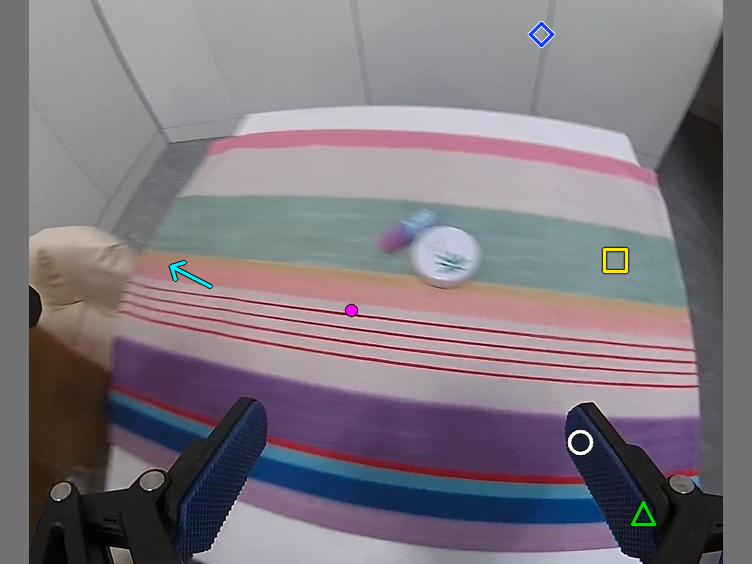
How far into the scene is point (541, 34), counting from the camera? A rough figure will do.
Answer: 68 centimetres.
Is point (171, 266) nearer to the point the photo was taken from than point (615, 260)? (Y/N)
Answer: N.
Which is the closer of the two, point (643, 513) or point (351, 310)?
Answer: Point (643, 513).
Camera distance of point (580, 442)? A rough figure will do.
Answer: 9 centimetres.
